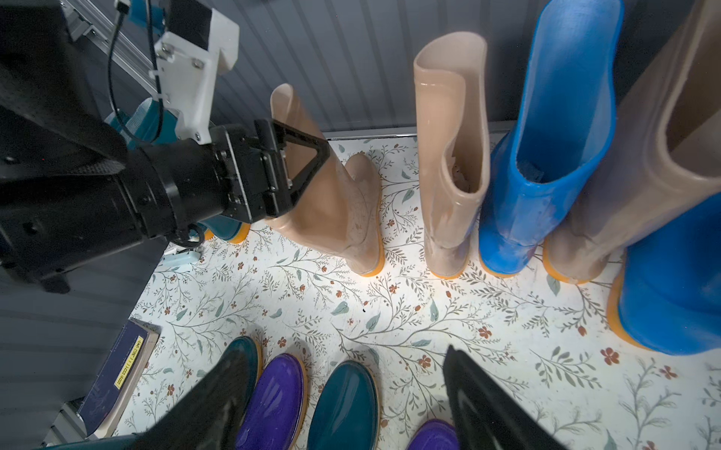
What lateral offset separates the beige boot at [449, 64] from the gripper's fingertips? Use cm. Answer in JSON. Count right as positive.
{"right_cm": 8.4}
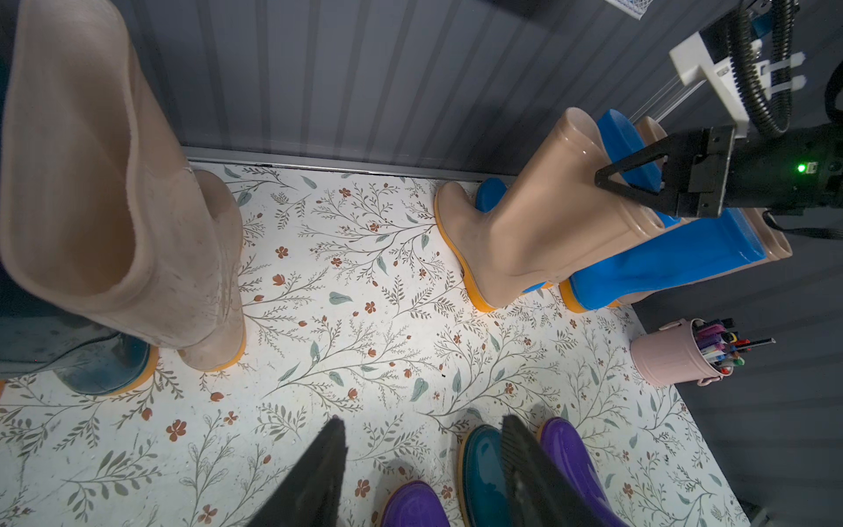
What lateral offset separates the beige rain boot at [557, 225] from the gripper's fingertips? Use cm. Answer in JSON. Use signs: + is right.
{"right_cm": 17.2}
